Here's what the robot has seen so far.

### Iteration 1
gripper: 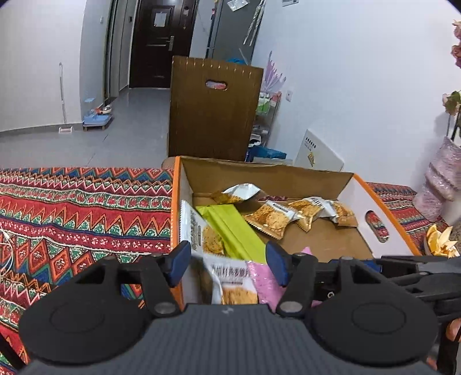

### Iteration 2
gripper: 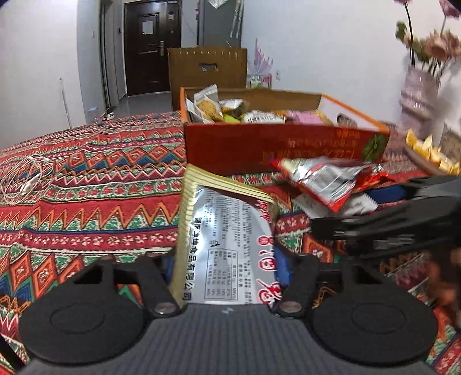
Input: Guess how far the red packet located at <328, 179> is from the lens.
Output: Close to 181 mm.
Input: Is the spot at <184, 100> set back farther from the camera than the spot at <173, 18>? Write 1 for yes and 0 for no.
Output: 0
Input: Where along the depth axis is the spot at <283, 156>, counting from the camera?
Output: 255 mm.
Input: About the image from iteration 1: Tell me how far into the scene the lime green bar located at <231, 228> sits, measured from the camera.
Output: That's 260 mm.
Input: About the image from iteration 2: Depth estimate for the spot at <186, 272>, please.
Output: That's 117 mm.
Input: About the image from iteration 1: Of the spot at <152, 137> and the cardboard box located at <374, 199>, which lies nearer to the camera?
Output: That's the cardboard box located at <374, 199>.
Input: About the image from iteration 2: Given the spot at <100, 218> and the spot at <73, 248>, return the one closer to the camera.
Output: The spot at <73, 248> is the nearer one.
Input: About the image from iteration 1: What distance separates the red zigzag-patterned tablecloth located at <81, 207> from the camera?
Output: Estimated at 262 mm.
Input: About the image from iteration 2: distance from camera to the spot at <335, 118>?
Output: I'd estimate 401 mm.
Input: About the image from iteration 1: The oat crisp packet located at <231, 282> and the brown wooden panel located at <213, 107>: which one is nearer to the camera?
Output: The closer one is the oat crisp packet.
